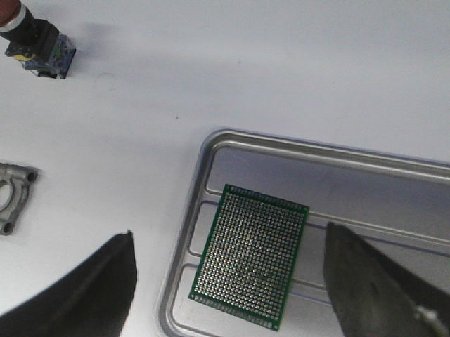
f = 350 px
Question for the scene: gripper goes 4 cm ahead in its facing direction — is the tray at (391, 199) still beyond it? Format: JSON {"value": true}
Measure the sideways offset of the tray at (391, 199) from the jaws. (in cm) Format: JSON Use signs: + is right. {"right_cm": 10.6}
